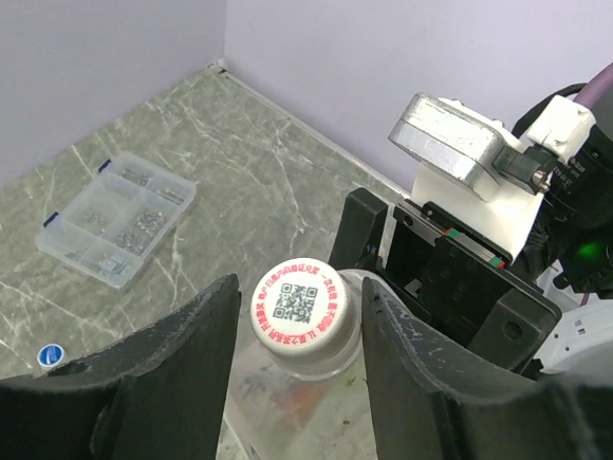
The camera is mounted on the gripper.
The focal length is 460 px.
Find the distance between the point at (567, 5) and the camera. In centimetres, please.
58.0 cm.
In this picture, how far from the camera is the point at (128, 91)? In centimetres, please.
80.8 cm.
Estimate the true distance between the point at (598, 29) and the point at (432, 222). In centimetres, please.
53.8 cm.
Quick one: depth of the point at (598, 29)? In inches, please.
22.6 in.
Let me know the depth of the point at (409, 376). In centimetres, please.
7.3 cm.
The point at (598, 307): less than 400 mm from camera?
No.
